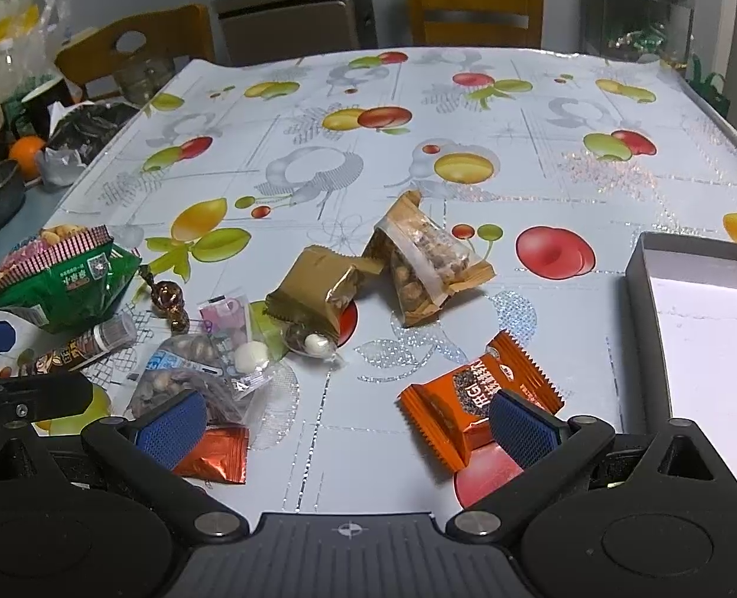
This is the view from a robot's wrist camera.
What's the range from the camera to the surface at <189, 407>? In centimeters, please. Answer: 11.4 cm
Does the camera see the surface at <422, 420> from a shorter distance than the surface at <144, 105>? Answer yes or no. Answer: yes
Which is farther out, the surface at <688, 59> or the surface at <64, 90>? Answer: the surface at <688, 59>
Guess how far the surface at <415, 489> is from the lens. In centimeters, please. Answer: 20.1 cm
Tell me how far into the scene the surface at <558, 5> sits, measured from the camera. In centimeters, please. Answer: 112.0 cm
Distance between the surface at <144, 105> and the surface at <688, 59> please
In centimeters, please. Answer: 149.7 cm
